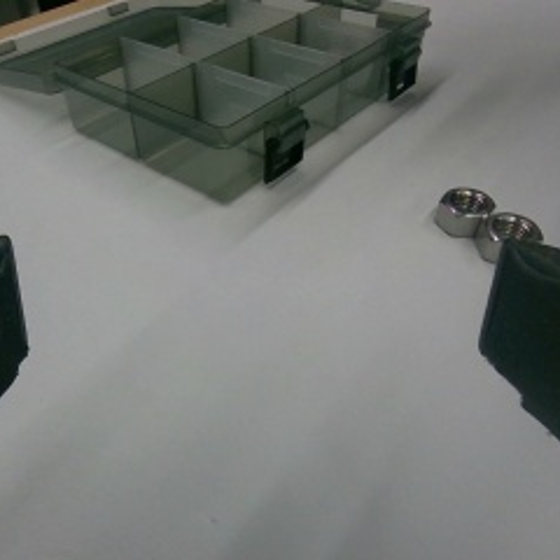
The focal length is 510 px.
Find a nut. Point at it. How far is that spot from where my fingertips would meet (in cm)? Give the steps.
Where the fingertips would meet: pixel (239, 258), depth ≈ 10.8 cm
Nut: pixel (465, 206), depth ≈ 22.3 cm
Forward = object depth − fingertip depth = 22.3 − 10.8 = 11.5 cm
Right of the fingertips ≈ 10.5 cm
Down from the fingertips ≈ -2.8 cm
Total distance = √(forward² + right² + down²) = √(11.5² + 10.5² + (-2.8)²) = 15.8 cm
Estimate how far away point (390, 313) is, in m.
0.19
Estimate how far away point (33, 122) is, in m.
0.33
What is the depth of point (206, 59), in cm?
27.4
